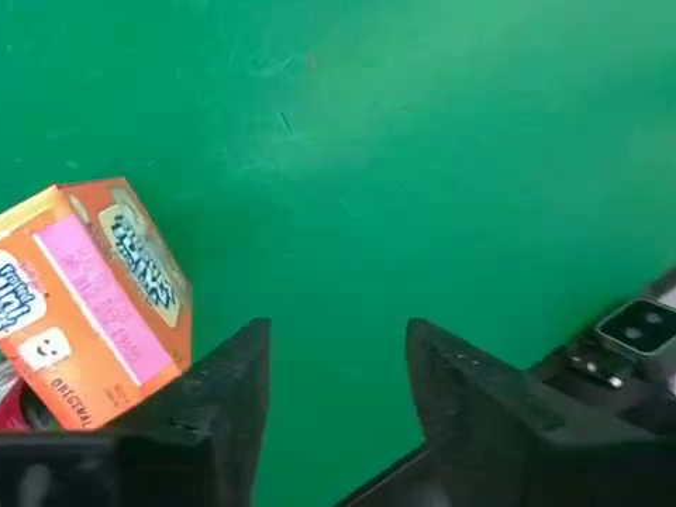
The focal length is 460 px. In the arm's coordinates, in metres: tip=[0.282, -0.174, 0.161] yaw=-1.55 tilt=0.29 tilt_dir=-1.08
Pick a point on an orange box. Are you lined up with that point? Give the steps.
Orange box: pixel (68, 299)
Where the gripper would land: (243, 231)
Gap right in the image ≈ -0.068 m
Gap up in the image ≈ 0.003 m
Image right, in the arm's axes = (cos(yaw), sin(yaw)) = (cos(-1.55), sin(-1.55)) = (0.021, -1.000)
Image up, in the arm's axes = (-sin(yaw), cos(yaw)) = (1.000, 0.021)
Move = gap right × image right + gap up × image up = -0.068 × (0.021, -1.000) + 0.003 × (1.000, 0.021) = (0.002, 0.068) m
Target = tip + move = (0.282, -0.174) + (0.002, 0.068) = (0.284, -0.106) m
Distance to move = √(0.002² + 0.068²) = 0.068 m
Lined up (within 0.02 m)? 0.068 ≥ 0.02, so no
